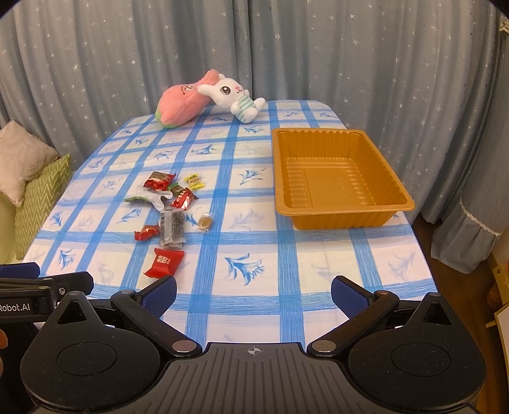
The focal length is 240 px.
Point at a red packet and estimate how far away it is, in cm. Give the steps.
Position in the image: (167, 260)
Edges: (154, 259), (177, 268)
Span in the image = √((177 - 154)² + (268 - 259)²) = 25 px
Real span ≈ 3.5 cm
Depth = focal length · real span / span in the image = 240 · 3.5 / 25 = 33.6 cm
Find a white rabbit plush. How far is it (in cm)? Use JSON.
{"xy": [228, 95], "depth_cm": 60.1}
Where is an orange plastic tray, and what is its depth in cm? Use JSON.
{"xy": [333, 180], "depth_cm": 45.8}
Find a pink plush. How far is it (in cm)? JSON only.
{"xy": [181, 102], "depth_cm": 62.6}
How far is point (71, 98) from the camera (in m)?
0.767
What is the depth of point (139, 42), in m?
0.659
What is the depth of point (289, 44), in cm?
70.2
